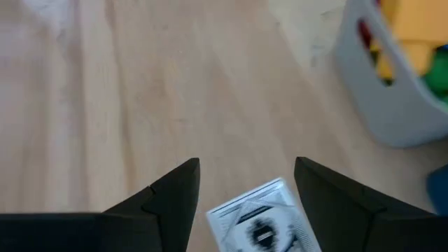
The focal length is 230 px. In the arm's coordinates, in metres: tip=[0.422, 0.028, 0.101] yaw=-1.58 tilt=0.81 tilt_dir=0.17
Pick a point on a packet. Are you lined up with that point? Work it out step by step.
Packet: pixel (262, 220)
Going straight down, the gripper lands at: (256, 191)
Error right in the picture ≈ 0.004 m
Error up in the picture ≈ -0.021 m
Picture right, in the arm's axes = (cos(yaw), sin(yaw)) = (cos(-1.58), sin(-1.58)) = (-0.009, -1.000)
Picture up, in the arm's axes = (-sin(yaw), cos(yaw)) = (1.000, -0.009)
Move = error right * picture right + error up * picture up = 0.004 * (-0.009, -1.000) + (-0.021) * (1.000, -0.009) = (-0.021, -0.004) m
New position = tip + move = (0.422, 0.028) + (-0.021, -0.004) = (0.401, 0.024) m
Distance to move = sqrt((-0.021)^2 + (-0.004)^2) = 0.021 m
Lined up (within 0.02 m)? 0.021 >= 0.02, so no
